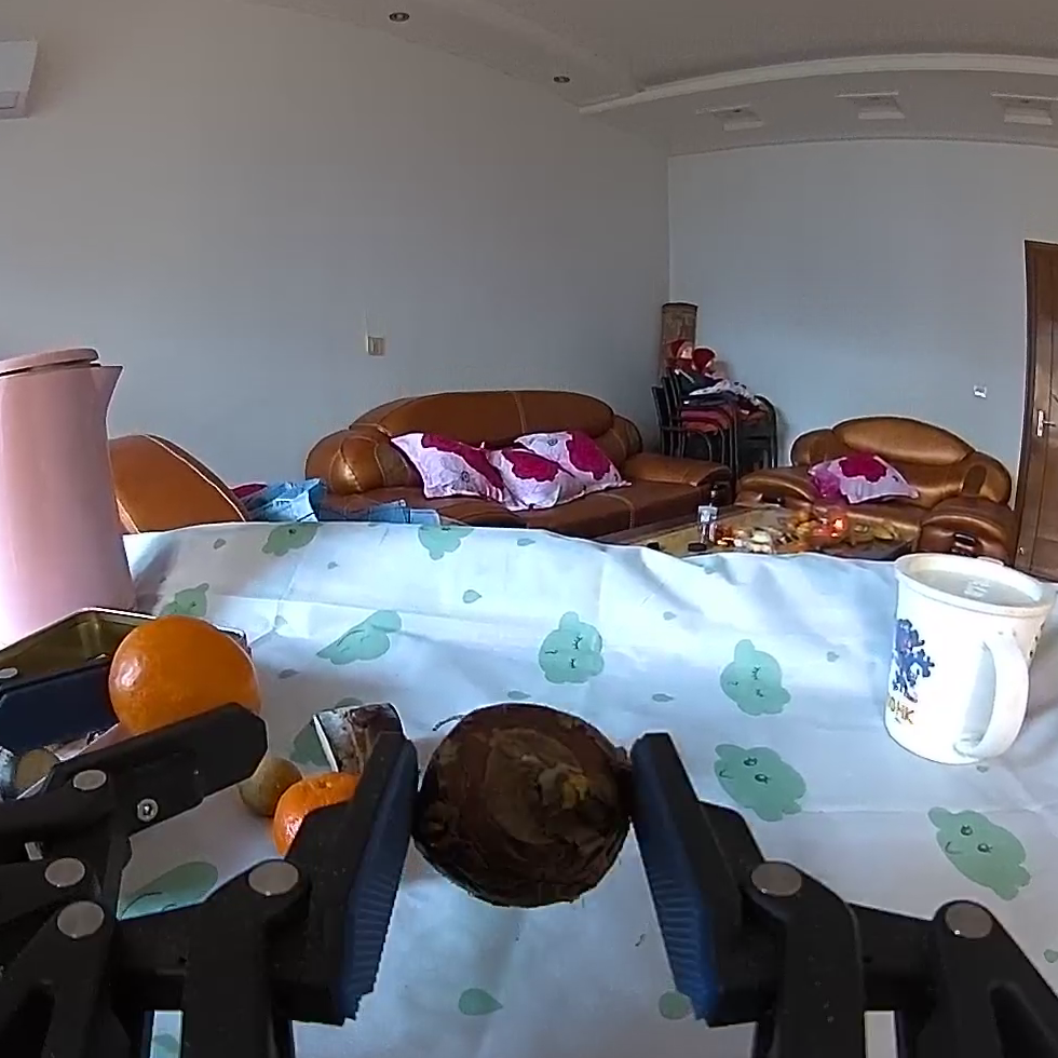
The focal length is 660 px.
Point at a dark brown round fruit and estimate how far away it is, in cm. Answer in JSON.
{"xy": [525, 789], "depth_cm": 10.8}
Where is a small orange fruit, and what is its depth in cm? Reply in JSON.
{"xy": [177, 667], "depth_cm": 14.0}
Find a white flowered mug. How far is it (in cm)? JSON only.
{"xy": [970, 619], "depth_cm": 27.3}
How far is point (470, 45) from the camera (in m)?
2.742
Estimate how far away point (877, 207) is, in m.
3.330
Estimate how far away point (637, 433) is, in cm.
399.7
